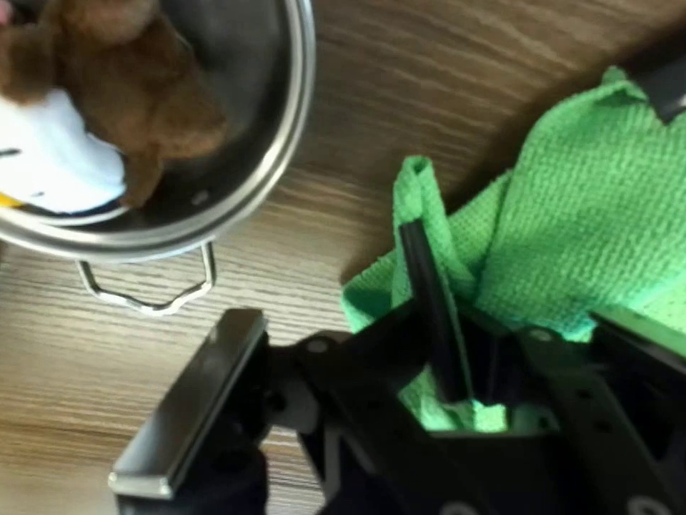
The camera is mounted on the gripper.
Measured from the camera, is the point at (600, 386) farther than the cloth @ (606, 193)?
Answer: No
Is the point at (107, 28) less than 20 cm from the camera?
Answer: Yes
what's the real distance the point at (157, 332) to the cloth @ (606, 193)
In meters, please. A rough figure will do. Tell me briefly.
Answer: From the point at (157, 332) to the cloth @ (606, 193) it is 0.15 m.
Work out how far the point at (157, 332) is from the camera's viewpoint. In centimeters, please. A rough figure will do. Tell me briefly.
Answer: In camera coordinates, the point at (157, 332) has a depth of 18 cm.
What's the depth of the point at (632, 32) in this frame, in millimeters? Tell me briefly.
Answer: The point at (632, 32) sits 131 mm from the camera.
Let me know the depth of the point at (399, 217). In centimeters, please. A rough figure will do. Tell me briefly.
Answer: The point at (399, 217) is at a depth of 15 cm.
